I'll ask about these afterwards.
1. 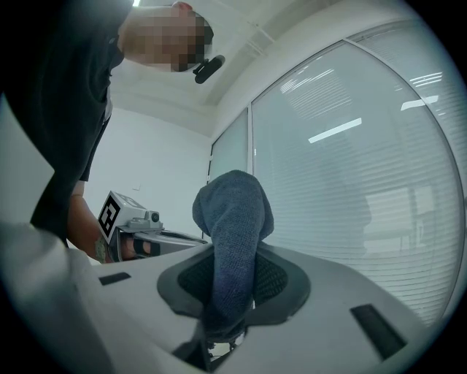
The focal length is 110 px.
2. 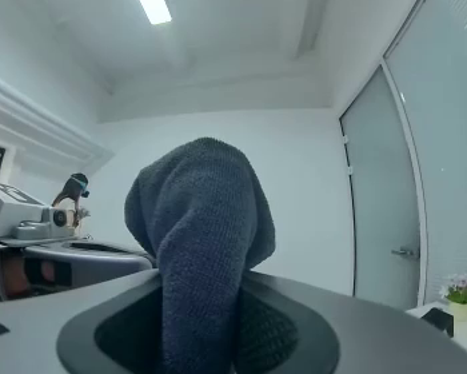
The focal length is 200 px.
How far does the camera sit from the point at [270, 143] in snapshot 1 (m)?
0.72 m
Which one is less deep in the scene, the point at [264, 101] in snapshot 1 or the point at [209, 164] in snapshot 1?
the point at [264, 101] in snapshot 1
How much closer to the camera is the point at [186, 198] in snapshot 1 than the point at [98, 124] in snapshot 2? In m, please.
1.01 m
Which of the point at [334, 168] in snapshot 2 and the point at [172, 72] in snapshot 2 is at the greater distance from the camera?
the point at [172, 72] in snapshot 2
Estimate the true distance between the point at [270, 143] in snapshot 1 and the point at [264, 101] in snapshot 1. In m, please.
0.50 m
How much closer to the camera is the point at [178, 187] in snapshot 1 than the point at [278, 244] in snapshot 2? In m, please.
0.62 m
